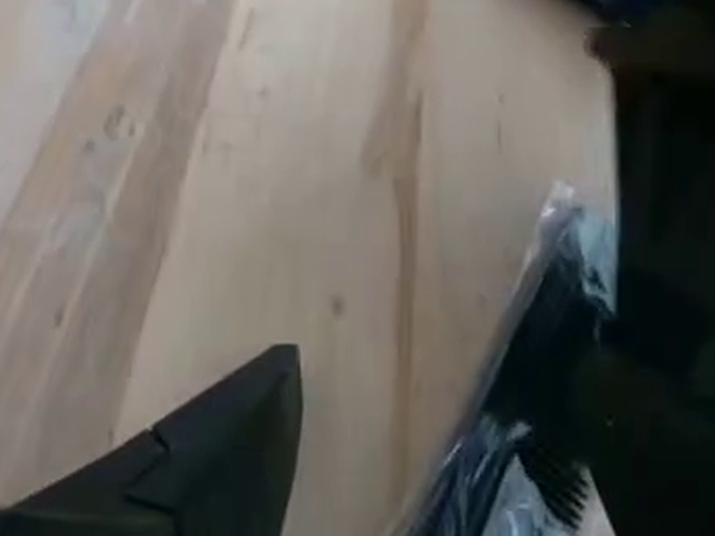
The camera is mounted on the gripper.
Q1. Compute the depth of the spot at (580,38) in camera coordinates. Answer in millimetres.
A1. 208 millimetres

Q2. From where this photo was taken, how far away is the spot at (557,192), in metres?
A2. 0.169 metres

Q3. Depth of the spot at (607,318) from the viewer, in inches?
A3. 5.8 inches

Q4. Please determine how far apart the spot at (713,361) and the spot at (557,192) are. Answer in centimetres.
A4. 6.3 centimetres

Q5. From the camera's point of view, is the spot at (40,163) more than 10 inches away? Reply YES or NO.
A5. NO

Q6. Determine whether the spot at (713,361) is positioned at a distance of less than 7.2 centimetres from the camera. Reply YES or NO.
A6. NO

